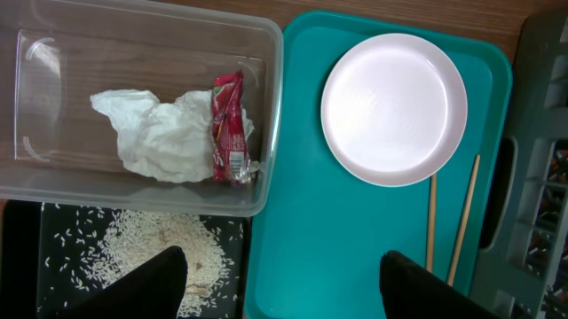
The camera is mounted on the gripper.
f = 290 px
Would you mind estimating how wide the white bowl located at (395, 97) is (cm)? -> 18.8 centimetres
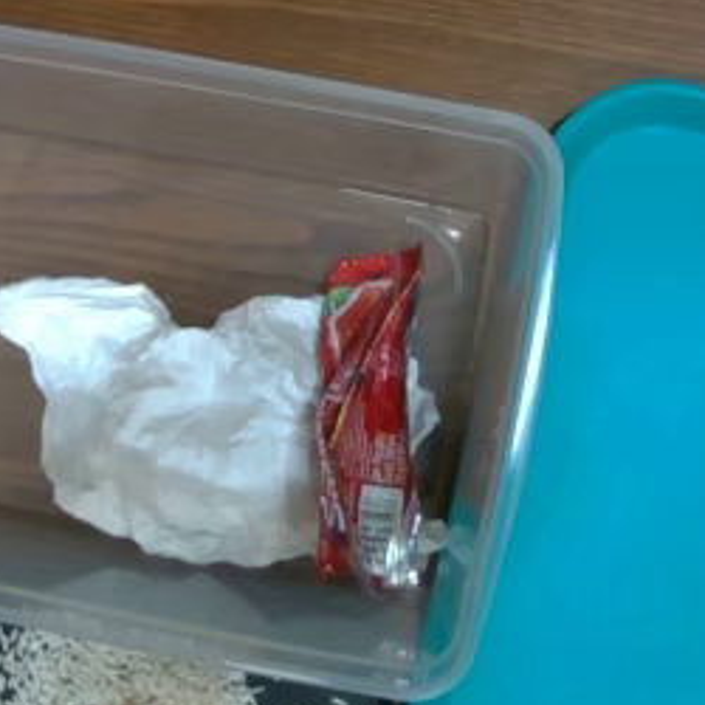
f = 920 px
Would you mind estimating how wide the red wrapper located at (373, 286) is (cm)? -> 3.5 centimetres
